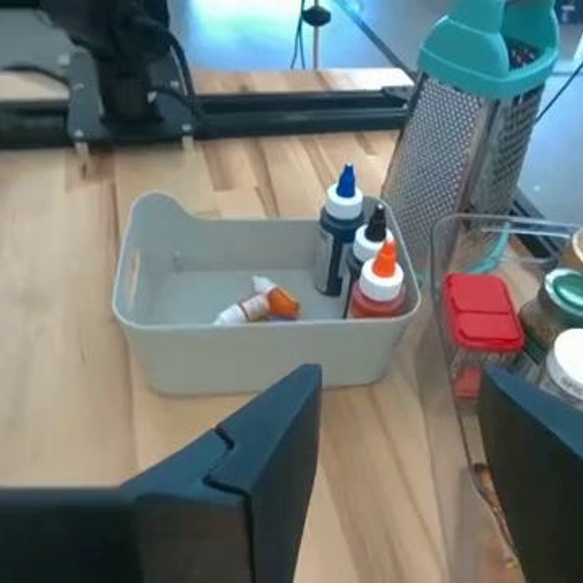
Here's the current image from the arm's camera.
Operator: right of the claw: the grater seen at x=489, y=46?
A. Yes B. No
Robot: A
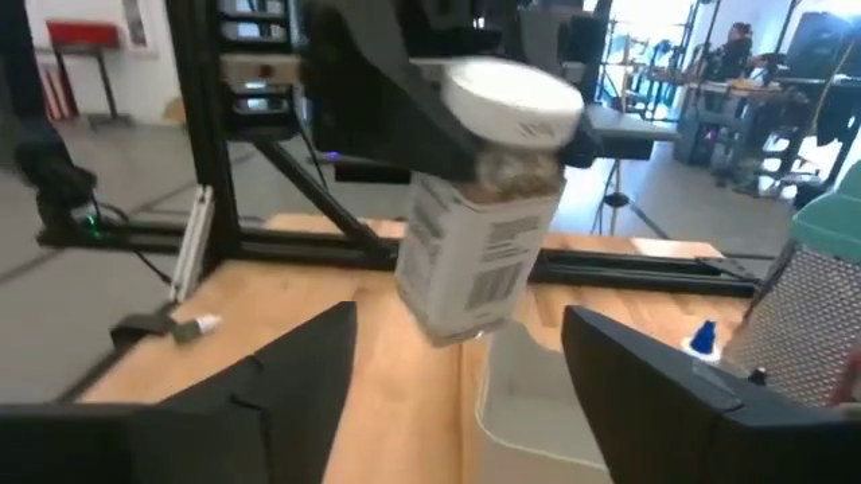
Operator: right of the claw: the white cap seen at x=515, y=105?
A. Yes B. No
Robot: A
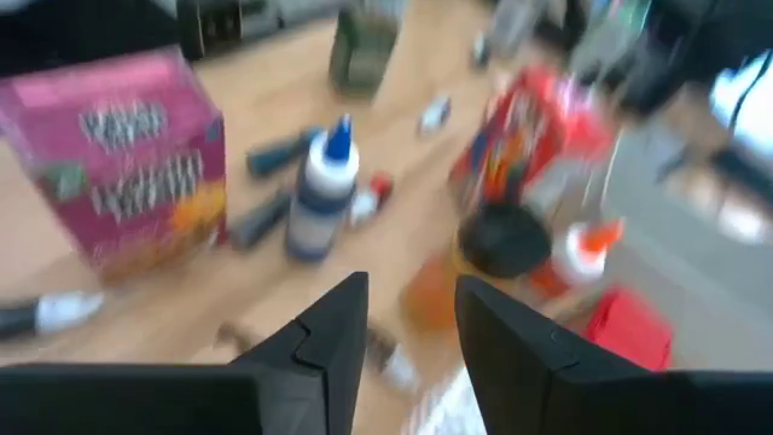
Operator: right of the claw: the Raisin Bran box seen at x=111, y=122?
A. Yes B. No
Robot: B
